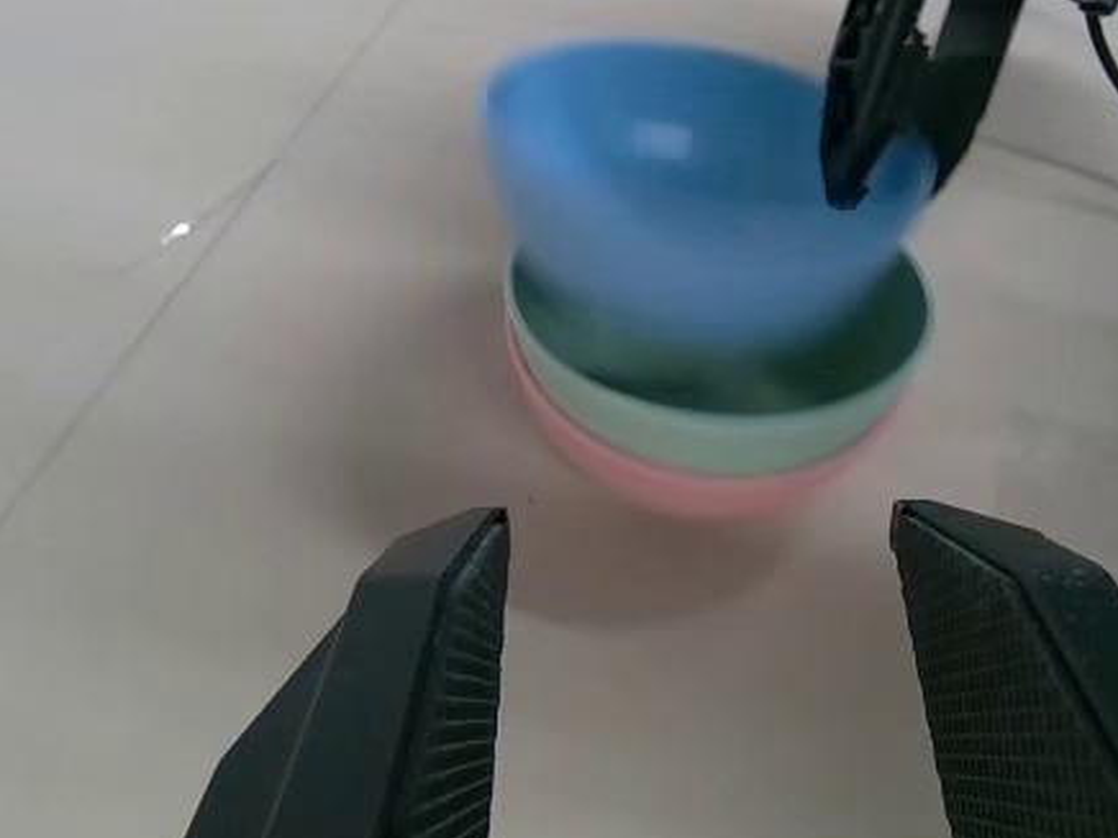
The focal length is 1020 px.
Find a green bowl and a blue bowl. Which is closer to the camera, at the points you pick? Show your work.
Green bowl: pixel (652, 408), depth ~ 26.3 cm
Blue bowl: pixel (657, 165), depth ~ 34.0 cm
Depths: 26.3 < 34.0
Closer: green bowl
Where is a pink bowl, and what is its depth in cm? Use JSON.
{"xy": [670, 490], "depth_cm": 28.6}
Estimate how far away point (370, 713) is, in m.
0.065
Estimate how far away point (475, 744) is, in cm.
7.5
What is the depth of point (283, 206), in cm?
40.9
